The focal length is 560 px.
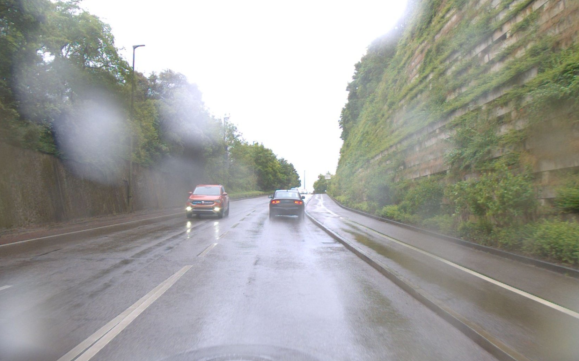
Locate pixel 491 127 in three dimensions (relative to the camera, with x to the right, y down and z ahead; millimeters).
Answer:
(6011, -1522, 16750)

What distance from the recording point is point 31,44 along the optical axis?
17.0 m

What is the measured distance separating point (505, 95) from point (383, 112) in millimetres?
25633

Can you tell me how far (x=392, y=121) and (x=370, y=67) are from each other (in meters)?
40.1

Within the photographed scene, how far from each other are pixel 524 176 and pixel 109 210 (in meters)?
17.7

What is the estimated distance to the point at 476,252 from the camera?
12471 millimetres

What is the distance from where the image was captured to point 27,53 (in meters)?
18.0

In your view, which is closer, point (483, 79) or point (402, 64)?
point (483, 79)

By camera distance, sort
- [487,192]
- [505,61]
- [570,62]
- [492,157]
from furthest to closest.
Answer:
[505,61] > [492,157] > [487,192] > [570,62]

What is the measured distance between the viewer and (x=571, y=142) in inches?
472

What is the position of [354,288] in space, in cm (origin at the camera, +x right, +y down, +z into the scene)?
(103, 164, 897)

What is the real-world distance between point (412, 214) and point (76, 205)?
12873mm

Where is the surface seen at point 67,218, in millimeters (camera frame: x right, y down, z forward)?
(-8124, 1324, 20686)

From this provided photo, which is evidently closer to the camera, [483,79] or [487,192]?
[487,192]

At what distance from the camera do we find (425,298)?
7786mm

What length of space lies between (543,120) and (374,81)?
53.6 metres

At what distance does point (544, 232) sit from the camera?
10.4 m

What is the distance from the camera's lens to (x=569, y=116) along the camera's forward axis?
1243 cm

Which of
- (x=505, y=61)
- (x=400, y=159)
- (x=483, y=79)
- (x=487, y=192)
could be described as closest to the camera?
(x=487, y=192)

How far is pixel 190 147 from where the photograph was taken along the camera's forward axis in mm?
37797

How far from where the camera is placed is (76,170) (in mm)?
22454

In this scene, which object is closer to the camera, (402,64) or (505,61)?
(505,61)

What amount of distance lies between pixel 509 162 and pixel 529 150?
0.79 m
